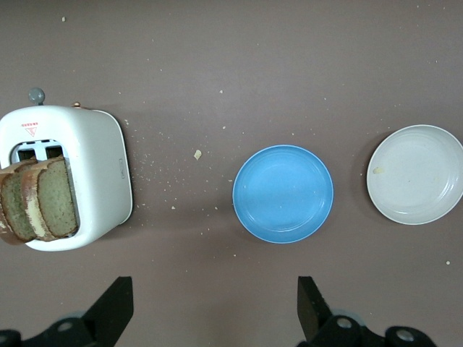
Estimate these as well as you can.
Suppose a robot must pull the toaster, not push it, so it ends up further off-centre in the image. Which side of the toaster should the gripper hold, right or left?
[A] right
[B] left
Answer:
[B]
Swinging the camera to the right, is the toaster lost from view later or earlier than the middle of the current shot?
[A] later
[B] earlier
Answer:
[B]
